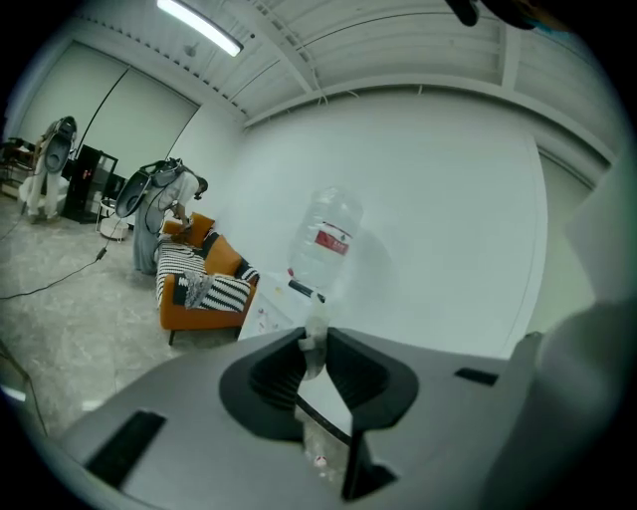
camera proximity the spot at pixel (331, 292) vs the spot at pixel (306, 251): the spot at pixel (306, 251)
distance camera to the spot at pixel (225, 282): 94.2 centimetres
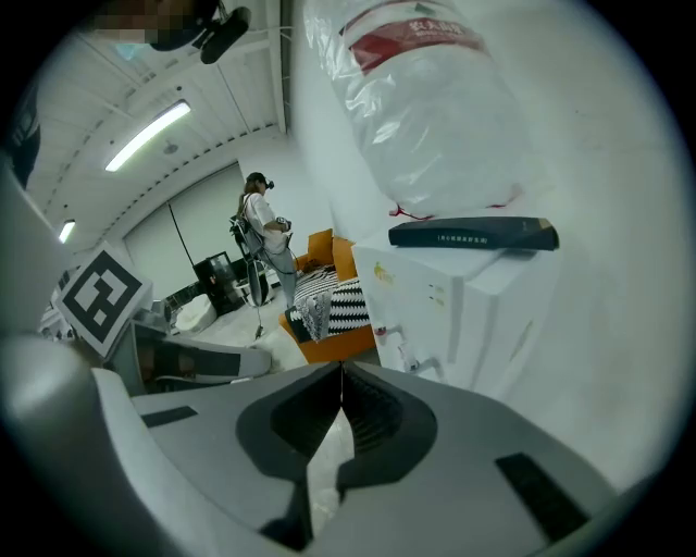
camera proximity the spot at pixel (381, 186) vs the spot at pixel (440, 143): the spot at pixel (440, 143)
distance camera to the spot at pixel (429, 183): 16.9 centimetres
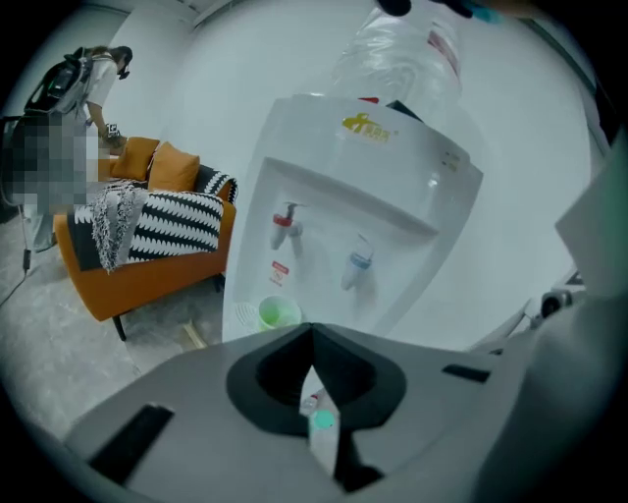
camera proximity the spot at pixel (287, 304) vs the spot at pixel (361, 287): the spot at pixel (361, 287)
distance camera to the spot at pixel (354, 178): 15.4 centimetres
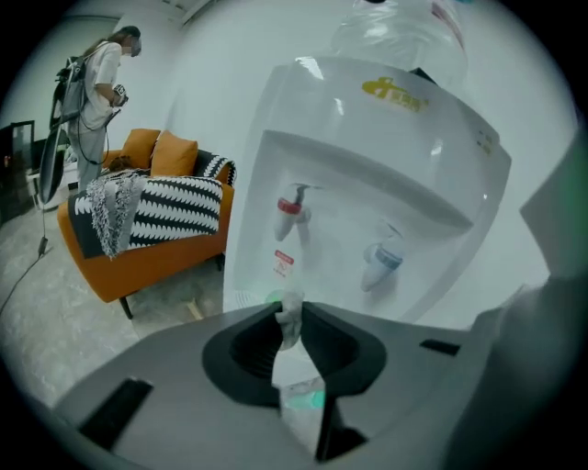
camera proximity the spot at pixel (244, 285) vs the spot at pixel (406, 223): the spot at pixel (406, 223)
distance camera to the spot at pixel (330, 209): 16.1 centimetres
